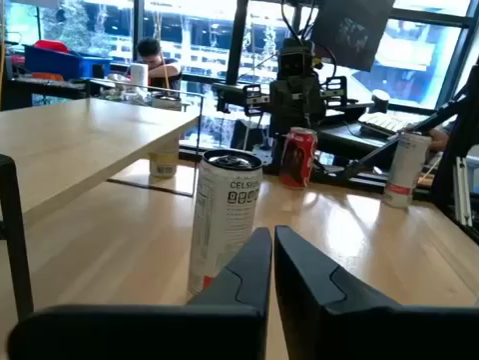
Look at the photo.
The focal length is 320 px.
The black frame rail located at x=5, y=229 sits 14.1 cm from the gripper's fingertips.
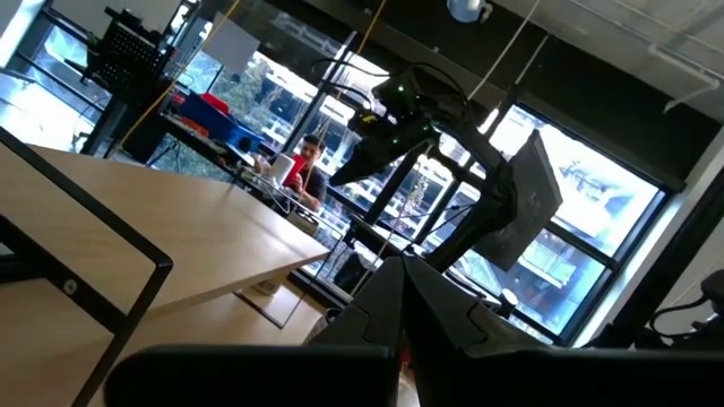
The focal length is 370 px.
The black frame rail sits 15.2 cm from the gripper's fingertips.
